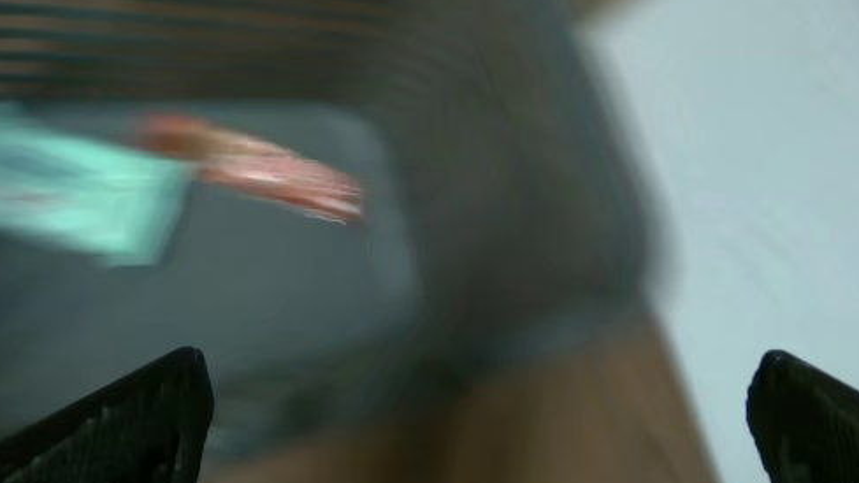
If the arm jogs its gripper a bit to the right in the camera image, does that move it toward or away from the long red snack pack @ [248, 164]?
away from
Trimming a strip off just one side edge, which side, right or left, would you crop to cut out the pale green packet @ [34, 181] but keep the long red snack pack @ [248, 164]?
left
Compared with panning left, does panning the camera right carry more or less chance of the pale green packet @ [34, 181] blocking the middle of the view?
less
